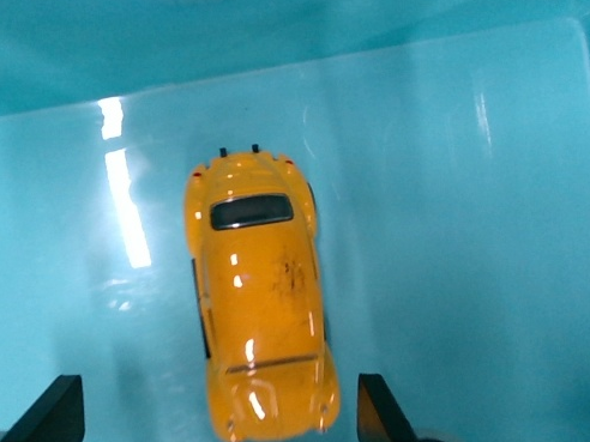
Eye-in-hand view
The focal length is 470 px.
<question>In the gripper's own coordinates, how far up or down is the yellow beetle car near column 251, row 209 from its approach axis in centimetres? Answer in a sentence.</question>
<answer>Nudge it 6.3 centimeters up.</answer>
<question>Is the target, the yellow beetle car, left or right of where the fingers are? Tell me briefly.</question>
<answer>Right, judging by the image.</answer>
